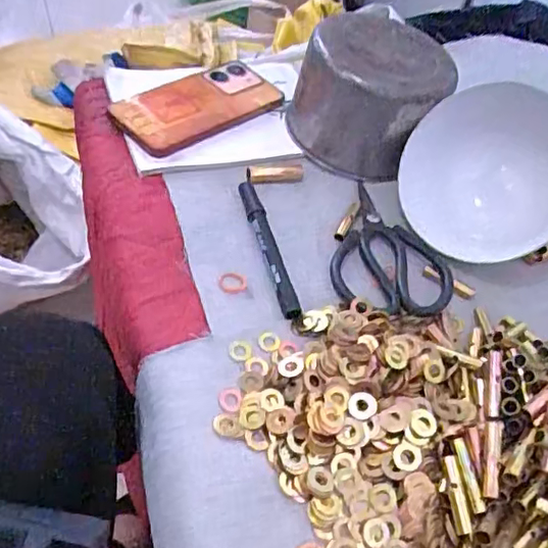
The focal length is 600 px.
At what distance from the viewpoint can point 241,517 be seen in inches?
13.52

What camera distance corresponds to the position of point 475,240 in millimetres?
522

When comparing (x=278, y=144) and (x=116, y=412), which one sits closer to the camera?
(x=116, y=412)

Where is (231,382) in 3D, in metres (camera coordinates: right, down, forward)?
(-0.028, 0.071, 0.399)

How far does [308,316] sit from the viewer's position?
43.4 centimetres

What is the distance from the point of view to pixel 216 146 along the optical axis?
532 mm

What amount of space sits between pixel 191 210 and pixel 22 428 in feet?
0.676

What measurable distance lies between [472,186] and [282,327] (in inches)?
8.31

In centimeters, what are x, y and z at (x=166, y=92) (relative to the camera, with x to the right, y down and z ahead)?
(-9.6, -16.2, 54.3)

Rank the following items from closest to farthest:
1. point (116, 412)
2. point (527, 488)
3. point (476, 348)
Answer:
point (527, 488) < point (116, 412) < point (476, 348)

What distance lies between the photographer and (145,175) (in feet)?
1.631

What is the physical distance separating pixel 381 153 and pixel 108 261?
0.248m

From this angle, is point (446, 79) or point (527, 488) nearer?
point (527, 488)

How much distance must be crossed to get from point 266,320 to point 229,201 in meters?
0.117

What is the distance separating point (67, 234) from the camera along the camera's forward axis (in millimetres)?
773

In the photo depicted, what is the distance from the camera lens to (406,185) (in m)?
0.521

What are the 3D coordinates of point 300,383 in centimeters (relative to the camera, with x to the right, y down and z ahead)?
(1.7, 7.0, 38.5)

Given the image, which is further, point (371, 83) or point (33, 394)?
point (371, 83)

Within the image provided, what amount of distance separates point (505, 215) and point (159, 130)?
302mm

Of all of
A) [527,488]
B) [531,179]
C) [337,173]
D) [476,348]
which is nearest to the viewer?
[527,488]

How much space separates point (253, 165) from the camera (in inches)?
20.51

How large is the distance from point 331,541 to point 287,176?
303 millimetres

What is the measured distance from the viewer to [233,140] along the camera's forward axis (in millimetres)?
539
